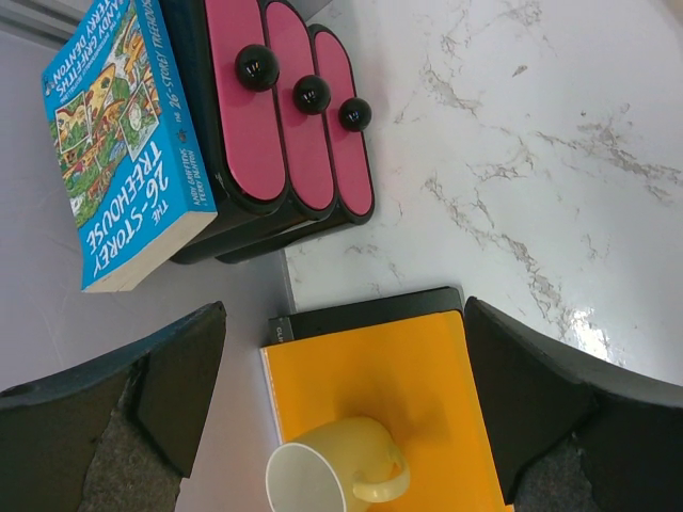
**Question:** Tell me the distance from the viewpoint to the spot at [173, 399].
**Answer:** 10.5 cm

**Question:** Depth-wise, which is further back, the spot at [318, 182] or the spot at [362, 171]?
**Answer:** the spot at [362, 171]

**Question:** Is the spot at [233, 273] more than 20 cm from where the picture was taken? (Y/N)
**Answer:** Y

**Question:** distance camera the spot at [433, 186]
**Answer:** 37.3 cm

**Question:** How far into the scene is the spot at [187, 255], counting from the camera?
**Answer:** 41.1 cm

